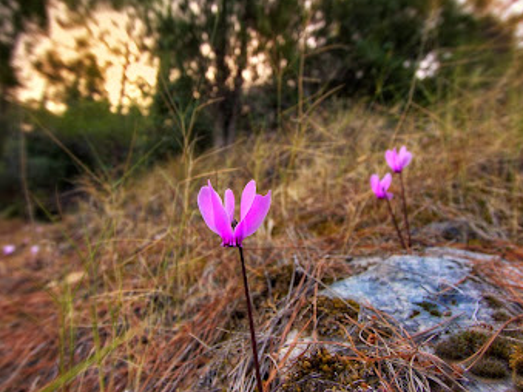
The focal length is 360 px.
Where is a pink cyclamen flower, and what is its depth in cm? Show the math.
Pixel: (226, 212)
Edge pixels: (201, 212), (266, 212)
Span in the image = 266 - 201 = 65 px
Physical span ≈ 2.9 cm
Depth = focal length * physical span / span in the image = 360 * 2.9 / 65 = 16.1 cm
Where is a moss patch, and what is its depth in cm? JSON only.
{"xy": [494, 354], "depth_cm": 17.9}
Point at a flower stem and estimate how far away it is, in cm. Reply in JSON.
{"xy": [255, 344], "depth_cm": 15.1}
